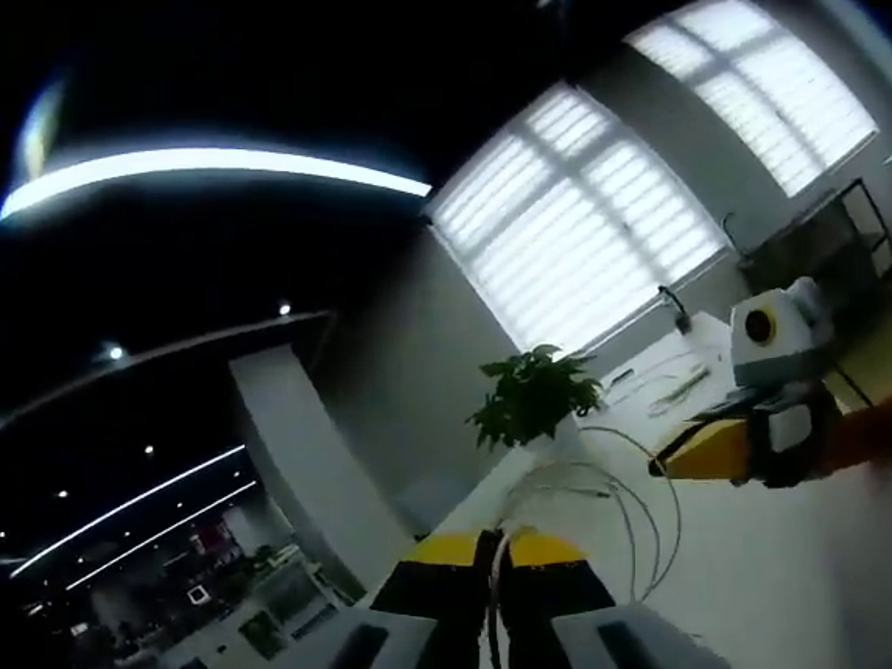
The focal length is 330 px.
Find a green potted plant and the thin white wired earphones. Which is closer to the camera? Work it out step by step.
Green potted plant: at (531, 397), depth ~ 84.1 cm
Thin white wired earphones: at (634, 506), depth ~ 47.8 cm
Depths: 47.8 < 84.1
Closer: thin white wired earphones
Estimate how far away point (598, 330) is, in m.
2.342
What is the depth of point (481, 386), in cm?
278.7
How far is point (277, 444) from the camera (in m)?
2.221
